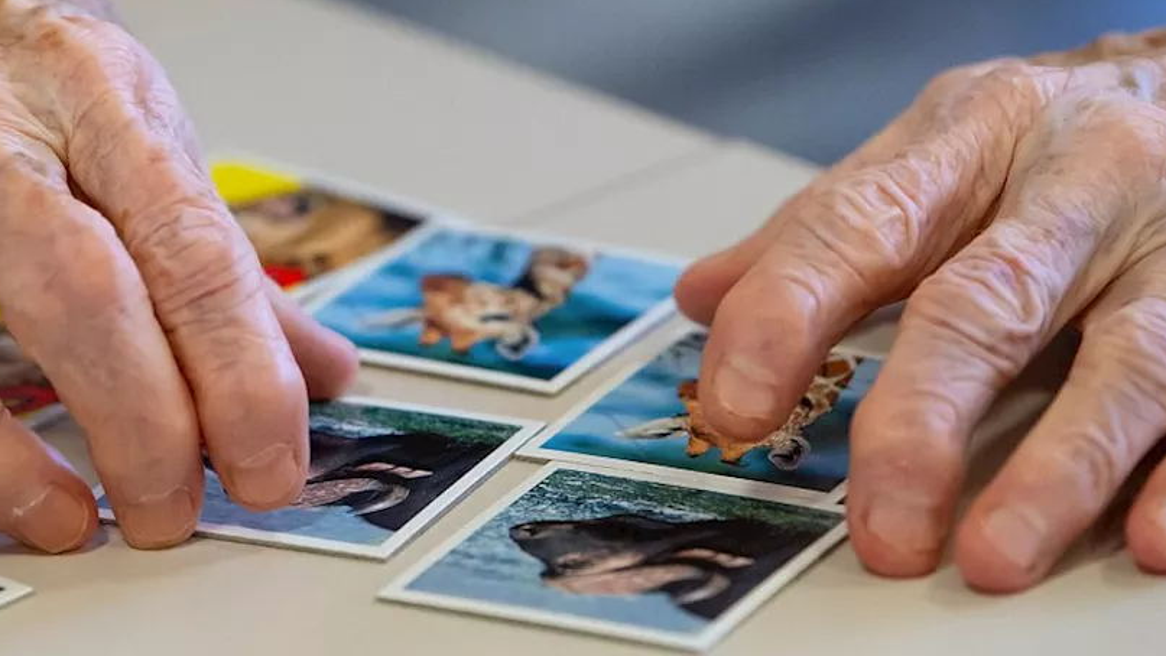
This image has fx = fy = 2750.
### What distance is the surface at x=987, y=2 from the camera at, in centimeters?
58.9

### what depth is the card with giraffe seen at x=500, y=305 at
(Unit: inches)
19.3

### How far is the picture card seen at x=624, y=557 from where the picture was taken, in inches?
15.5

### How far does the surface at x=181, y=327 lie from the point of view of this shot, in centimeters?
40.7

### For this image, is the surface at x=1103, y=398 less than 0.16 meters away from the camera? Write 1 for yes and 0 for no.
0

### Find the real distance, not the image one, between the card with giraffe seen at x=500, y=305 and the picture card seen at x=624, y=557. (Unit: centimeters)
10.2

